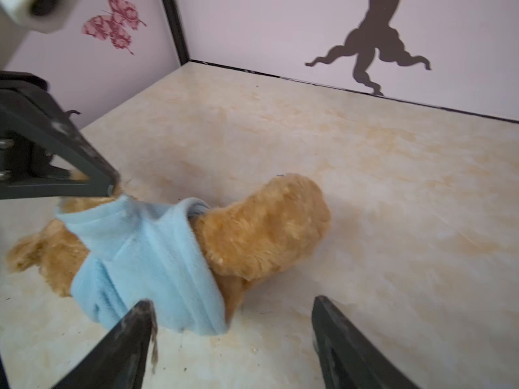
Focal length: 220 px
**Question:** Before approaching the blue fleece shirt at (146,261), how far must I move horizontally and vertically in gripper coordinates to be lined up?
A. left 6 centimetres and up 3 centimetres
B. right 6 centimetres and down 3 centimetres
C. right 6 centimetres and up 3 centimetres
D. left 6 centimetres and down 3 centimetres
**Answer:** D.

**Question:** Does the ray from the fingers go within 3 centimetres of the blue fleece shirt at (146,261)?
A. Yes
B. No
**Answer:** B.

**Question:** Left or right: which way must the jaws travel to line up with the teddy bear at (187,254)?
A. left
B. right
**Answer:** A.

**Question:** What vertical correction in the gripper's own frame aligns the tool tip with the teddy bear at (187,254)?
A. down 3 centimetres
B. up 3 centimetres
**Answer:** A.

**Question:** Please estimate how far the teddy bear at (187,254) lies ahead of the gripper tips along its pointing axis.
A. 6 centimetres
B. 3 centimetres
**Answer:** A.

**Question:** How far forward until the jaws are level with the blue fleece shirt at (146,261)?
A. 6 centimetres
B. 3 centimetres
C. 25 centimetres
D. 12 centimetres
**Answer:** A.

